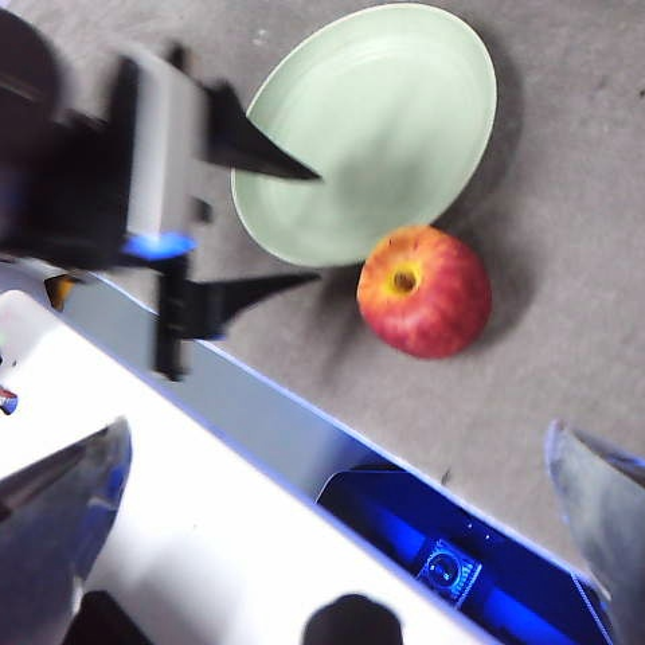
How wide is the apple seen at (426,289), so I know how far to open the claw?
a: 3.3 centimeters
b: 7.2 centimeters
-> b
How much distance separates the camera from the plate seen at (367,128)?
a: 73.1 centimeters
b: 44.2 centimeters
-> b
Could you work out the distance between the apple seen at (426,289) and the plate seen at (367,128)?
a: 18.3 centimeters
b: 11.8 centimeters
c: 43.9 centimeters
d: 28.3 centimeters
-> a
